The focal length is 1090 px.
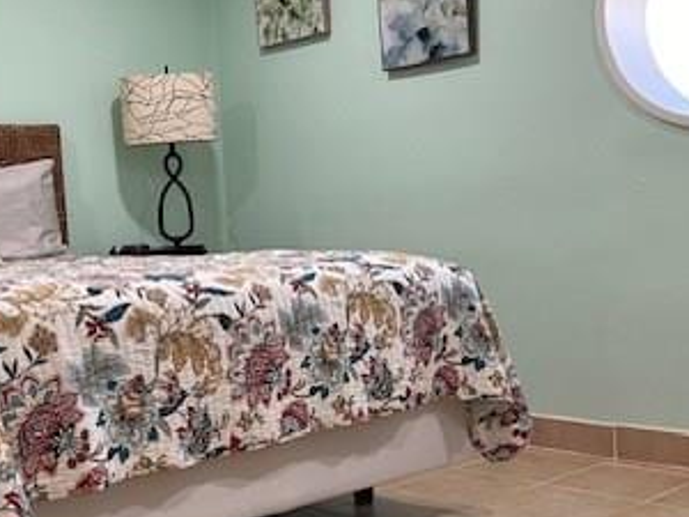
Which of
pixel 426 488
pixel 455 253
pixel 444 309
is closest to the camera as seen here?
pixel 444 309

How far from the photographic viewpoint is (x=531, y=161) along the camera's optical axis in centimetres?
383

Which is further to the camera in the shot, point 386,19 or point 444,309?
point 386,19

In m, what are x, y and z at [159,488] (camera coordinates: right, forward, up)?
(-0.38, 2.20, -0.47)

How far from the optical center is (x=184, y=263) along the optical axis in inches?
106

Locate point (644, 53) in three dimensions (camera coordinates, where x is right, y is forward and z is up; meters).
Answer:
(0.97, 3.67, 0.67)

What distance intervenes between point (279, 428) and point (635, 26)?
2046mm

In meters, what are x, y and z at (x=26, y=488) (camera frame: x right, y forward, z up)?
(-0.57, 1.90, -0.41)

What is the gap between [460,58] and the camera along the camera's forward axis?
13.1 feet

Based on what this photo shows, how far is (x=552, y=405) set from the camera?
3.86m

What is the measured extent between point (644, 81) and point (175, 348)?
2056 mm

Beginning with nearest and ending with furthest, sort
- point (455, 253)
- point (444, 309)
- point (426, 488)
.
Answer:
1. point (444, 309)
2. point (426, 488)
3. point (455, 253)

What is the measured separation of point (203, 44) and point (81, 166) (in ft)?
2.89

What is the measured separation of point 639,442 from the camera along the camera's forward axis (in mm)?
3604

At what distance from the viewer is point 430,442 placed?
9.24ft

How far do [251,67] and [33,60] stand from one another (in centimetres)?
99

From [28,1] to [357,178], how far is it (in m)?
1.53

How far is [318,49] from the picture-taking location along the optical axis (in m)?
4.52

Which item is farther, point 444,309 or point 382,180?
point 382,180

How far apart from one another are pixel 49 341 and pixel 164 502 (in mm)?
459

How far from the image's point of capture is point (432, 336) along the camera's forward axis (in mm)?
2755

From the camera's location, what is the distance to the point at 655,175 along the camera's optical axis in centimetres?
351

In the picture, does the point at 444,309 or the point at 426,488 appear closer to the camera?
the point at 444,309
